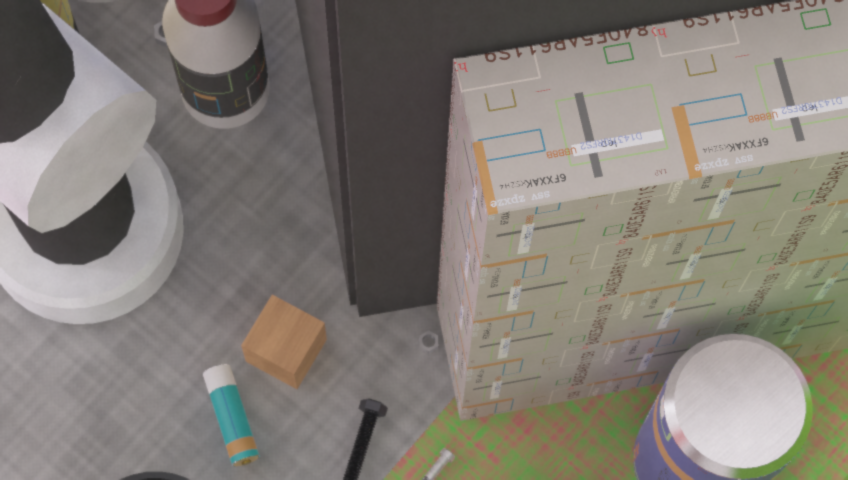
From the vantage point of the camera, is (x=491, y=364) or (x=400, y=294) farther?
(x=400, y=294)

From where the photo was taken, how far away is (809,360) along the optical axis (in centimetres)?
95.1

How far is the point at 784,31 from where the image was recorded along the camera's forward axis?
0.67m

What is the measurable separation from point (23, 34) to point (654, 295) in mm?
283

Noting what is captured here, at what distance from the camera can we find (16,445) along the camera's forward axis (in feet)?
3.05

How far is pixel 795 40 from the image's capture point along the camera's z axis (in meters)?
0.67

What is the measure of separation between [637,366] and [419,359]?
0.381ft

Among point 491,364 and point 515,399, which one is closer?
point 491,364

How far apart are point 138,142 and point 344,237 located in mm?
105

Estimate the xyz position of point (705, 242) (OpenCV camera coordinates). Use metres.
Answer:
(0.111, 0.001, 0.729)

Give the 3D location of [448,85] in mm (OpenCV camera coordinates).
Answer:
(9, -58, 695)

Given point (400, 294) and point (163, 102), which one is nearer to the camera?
point (400, 294)

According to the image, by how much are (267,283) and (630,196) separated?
0.34 m

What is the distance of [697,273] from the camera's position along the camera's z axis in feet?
2.52

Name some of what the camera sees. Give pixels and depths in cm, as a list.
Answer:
- can [726, 414]: 81.6 cm
- battery [231, 415]: 92.2 cm

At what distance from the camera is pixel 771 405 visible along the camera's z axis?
32.18 inches

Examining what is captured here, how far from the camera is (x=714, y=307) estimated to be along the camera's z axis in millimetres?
825

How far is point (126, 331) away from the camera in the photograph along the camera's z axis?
951mm
